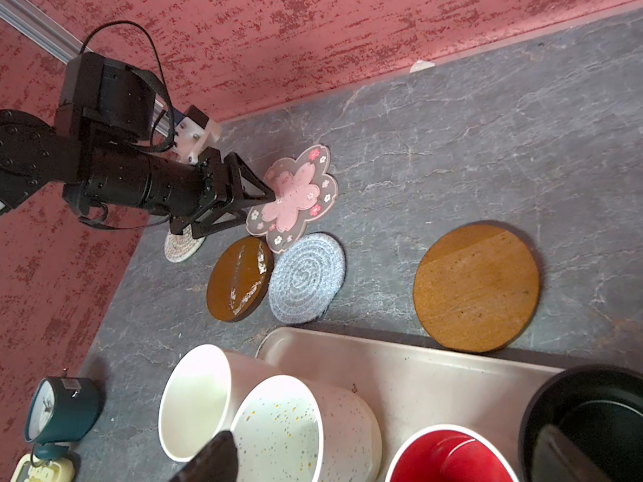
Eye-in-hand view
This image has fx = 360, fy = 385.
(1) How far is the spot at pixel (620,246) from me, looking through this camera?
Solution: 246 mm
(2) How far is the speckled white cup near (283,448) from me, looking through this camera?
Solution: 319 mm
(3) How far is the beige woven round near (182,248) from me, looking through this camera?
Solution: 633 mm
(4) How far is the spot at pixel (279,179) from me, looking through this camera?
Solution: 552 mm
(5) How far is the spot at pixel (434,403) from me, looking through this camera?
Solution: 288 mm
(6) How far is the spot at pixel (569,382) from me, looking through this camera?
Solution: 172 mm
